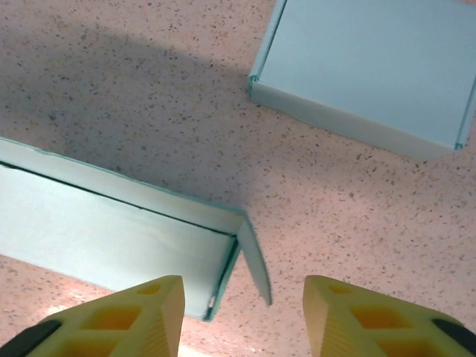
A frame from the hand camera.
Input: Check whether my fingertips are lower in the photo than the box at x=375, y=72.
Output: Yes.
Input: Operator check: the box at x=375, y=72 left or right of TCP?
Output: The box at x=375, y=72? right.
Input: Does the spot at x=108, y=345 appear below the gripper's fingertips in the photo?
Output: Yes.
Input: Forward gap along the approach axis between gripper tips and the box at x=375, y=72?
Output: 14.3cm from the fingertips.
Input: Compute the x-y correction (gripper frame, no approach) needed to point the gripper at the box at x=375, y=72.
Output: It's 9.2cm right and 5.2cm up.
